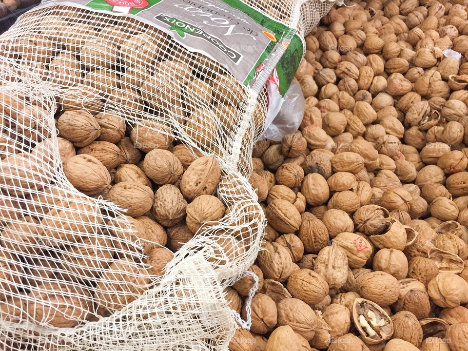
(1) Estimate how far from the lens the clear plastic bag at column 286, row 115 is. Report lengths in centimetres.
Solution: ~50.0 centimetres.
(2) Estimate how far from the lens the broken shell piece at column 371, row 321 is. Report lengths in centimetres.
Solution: ~38.8 centimetres.
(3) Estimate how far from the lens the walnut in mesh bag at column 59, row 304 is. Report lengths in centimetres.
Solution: ~30.0 centimetres.
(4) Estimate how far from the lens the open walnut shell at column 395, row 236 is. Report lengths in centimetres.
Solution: ~43.0 centimetres.
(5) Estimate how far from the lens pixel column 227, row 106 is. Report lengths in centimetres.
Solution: ~40.5 centimetres.
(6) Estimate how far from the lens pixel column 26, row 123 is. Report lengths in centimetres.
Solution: ~34.3 centimetres.
